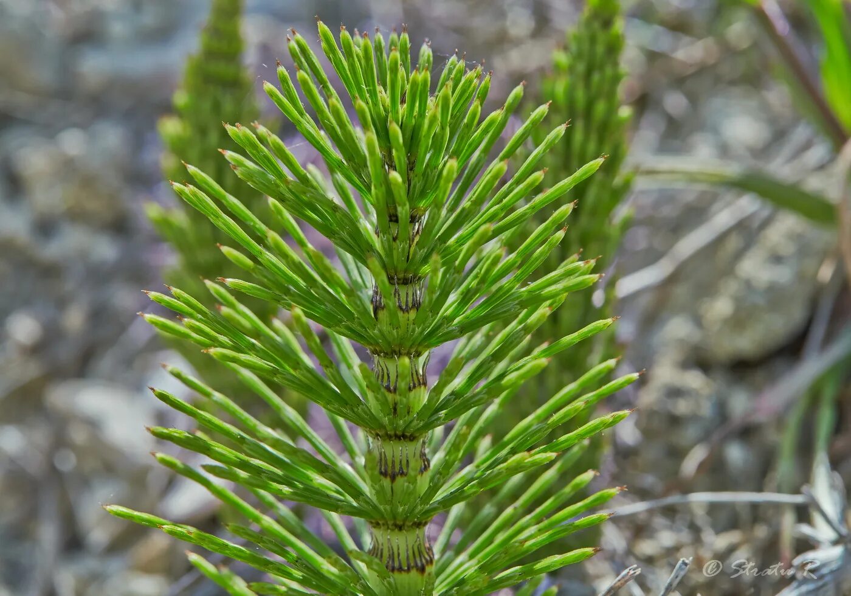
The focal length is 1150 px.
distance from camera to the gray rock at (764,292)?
About 34.2 centimeters.
